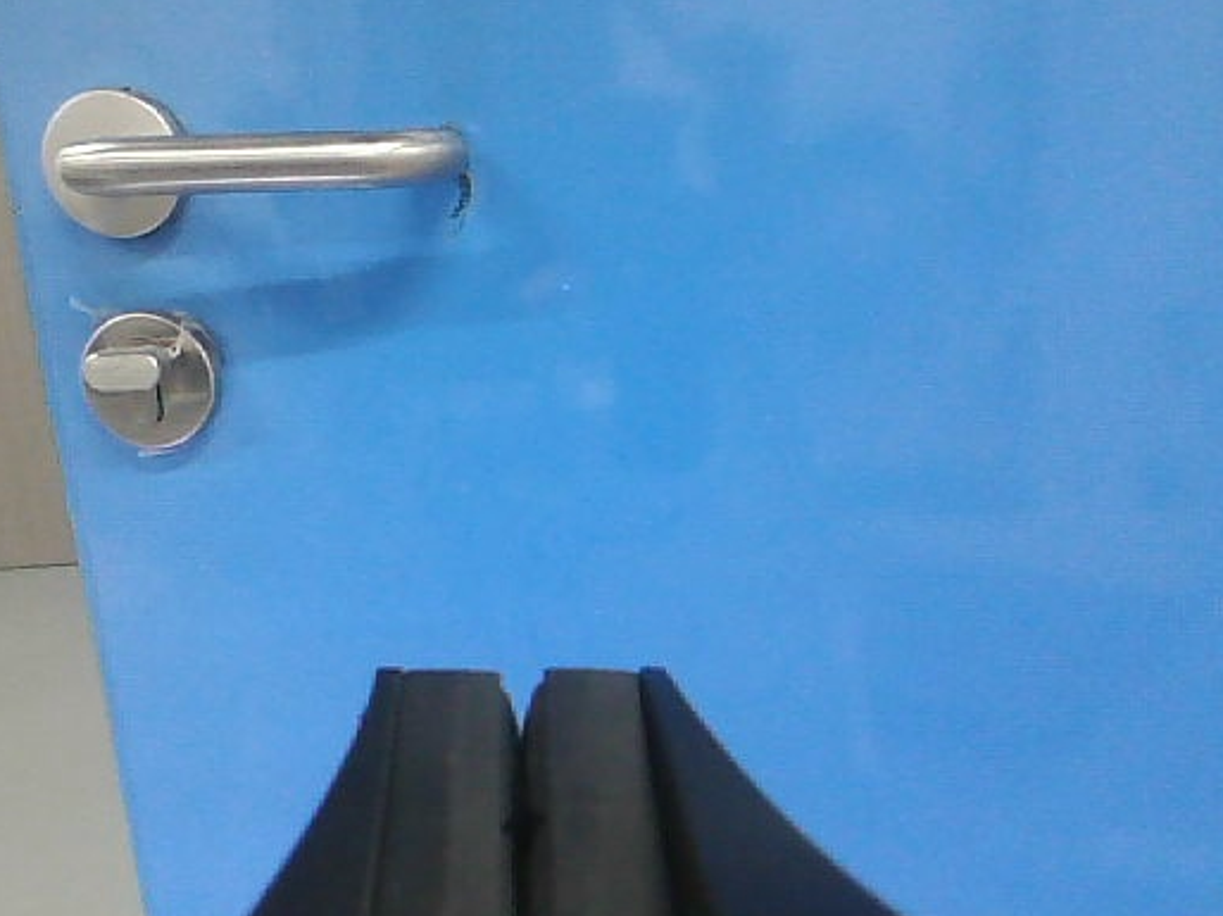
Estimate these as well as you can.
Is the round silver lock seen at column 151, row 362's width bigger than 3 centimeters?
Yes
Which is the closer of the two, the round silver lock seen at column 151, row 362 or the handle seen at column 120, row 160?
The handle
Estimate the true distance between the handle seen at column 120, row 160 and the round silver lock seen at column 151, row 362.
3.3 inches
